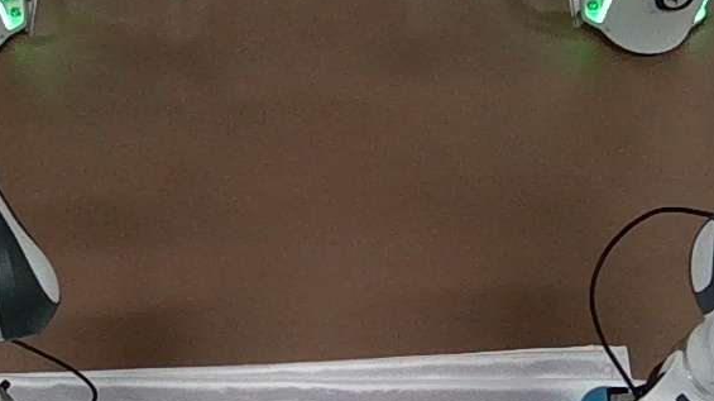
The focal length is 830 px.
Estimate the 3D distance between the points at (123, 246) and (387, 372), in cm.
40.8
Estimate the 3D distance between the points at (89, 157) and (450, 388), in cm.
61.7
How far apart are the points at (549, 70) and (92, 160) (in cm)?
69.4
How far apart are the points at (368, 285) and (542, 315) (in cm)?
23.7
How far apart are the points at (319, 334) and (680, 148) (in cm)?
59.4
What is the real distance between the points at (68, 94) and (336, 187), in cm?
43.2
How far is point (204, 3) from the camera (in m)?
1.286
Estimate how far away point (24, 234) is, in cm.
77.6
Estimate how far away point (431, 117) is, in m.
1.225
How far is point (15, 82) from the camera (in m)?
1.263
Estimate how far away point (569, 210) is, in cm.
116.5
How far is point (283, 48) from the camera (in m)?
1.262
